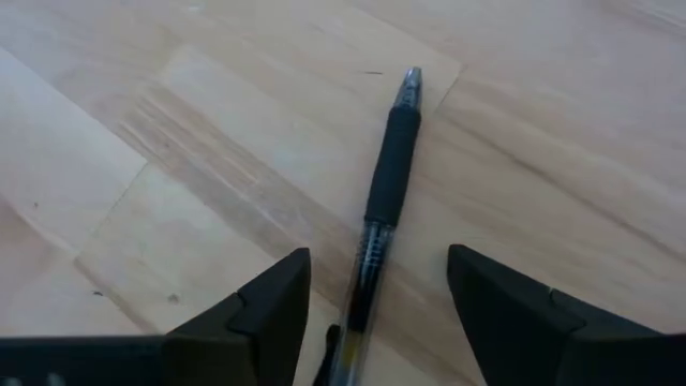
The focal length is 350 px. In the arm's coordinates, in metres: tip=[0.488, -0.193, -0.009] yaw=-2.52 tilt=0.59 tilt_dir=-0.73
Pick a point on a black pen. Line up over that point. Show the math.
Black pen: pixel (381, 209)
Where the gripper would land: (378, 257)
Gap right in the image ≈ 0.002 m
Gap up in the image ≈ 0.013 m
Image right, in the arm's axes = (cos(yaw), sin(yaw)) = (cos(-2.52), sin(-2.52)) = (-0.813, -0.582)
Image up, in the arm's axes = (-sin(yaw), cos(yaw)) = (0.582, -0.813)
Move = gap right * image right + gap up * image up = 0.002 * (-0.813, -0.582) + 0.013 * (0.582, -0.813) = (0.006, -0.012) m
Goal = tip + move = (0.488, -0.193) + (0.006, -0.012) = (0.494, -0.205) m
Length of the move = sqrt(0.006^2 + (-0.012)^2) = 0.013 m
Lined up to begin with (within 0.02 m)? 0.013 < 0.02, so yes
